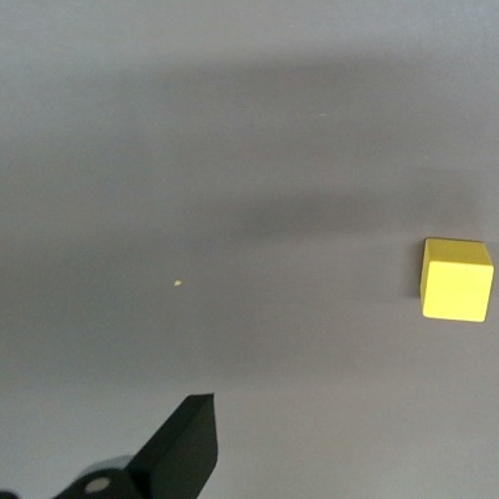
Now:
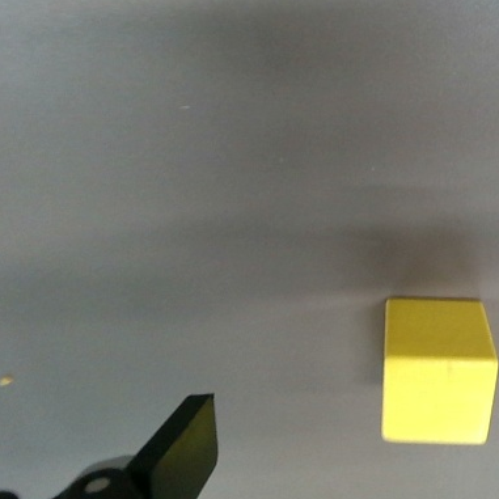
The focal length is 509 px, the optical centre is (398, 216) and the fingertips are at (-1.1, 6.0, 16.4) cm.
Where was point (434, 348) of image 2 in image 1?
[457, 259]
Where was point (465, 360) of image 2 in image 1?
[475, 265]
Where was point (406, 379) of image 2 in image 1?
[439, 275]
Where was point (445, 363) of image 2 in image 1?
[464, 265]
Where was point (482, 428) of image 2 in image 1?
[483, 311]
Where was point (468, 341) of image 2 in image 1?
[476, 258]
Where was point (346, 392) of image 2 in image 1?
[396, 302]
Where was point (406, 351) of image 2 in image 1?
[440, 258]
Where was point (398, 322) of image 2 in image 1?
[434, 247]
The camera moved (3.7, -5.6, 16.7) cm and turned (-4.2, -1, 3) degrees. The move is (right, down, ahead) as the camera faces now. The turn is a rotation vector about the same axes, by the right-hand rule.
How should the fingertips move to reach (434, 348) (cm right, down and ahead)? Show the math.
In image 1: (457, 259)
Lens distortion: small
Without the rotation = (457, 259) rotated by (4.2, 1, -3) degrees = (467, 218)
Parallax in y = 218 − 348 = -130 px
Pixels from centre = 218 − 216 = 2 px
Depth = (focal length × move down − pixels from centre × move ahead) ÷ parallax = (509 × (-5.6) − 2 × 16.7) ÷ (-130) = (-2850.4 − 33.4) ÷ (-130) = -2883.8 ÷ (-130) = 22.2 cm
Right of the camera = (x − centre x) × depth ÷ focal length = (434 − 398) × 22.2 ÷ 509 = 1.6 cm
Down from the camera = (y − centre y) × depth ÷ focal length = (348 − 216) × 22.2 ÷ 509 = 5.8 cm
From the fingertips = (right, down, depth) − fingertips = (1.6, 5.8, 22.2) − (-1.1, 6.0, 16.4) = (2.7, -0.2, 5.8) cm
Between the fingers? no
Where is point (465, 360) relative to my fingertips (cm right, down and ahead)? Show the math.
In image 1: (475, 265)
Lens distortion: small
Without the rotation = (475, 265) rotated by (4.2, 1, -3) degrees = (485, 223)
Parallax in y = 223 − 360 = -137 px
Pixels from centre = 223 − 216 = 7 px
Depth = (focal length × move down − pixels from centre × move ahead) ÷ parallax = (509 × (-5.6) − 7 × 16.7) ÷ (-137) = (-2850.4 − 116.9) ÷ (-137) = -2967.3 ÷ (-137) = 21.7 cm
Right of the camera = (x − centre x) × depth ÷ focal length = (465 − 398) × 21.7 ÷ 509 = 2.9 cm
Down from the camera = (y − centre y) × depth ÷ focal length = (360 − 216) × 21.7 ÷ 509 = 6.1 cm
From the fingertips = (right, down, depth) − fingertips = (2.9, 6.1, 21.7) − (-1.1, 6.0, 16.4) = (4.0, 0.1, 5.3) cm
Between the fingers? no
